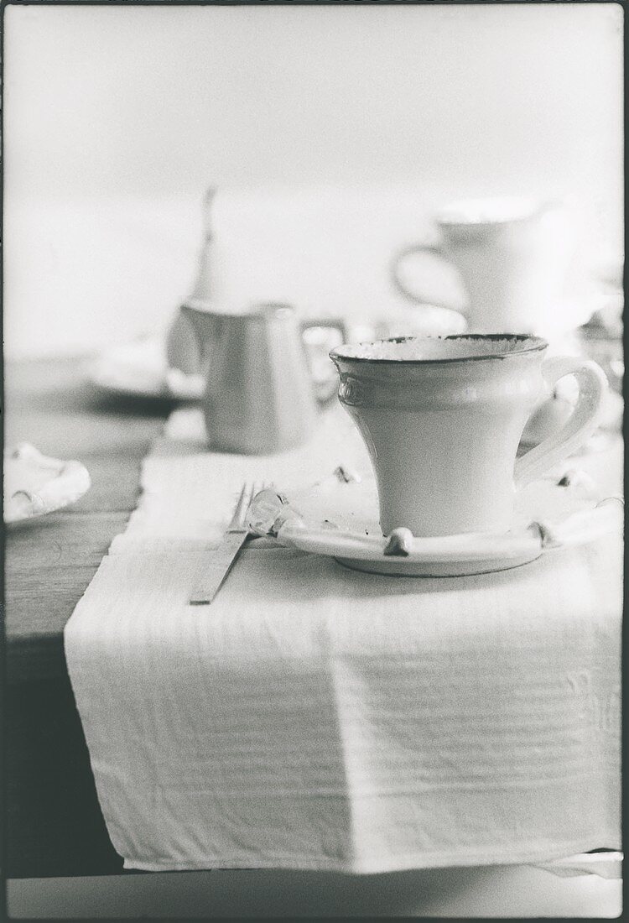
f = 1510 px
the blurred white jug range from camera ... 1072 mm.
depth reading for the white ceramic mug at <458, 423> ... 751 mm.
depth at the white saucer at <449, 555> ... 740 mm.
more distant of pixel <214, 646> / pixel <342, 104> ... Pixel <342, 104>.
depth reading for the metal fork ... 833 mm.
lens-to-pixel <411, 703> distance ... 734 mm.
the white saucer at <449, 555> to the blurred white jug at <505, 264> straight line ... 386 mm.
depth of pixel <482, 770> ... 739 mm.
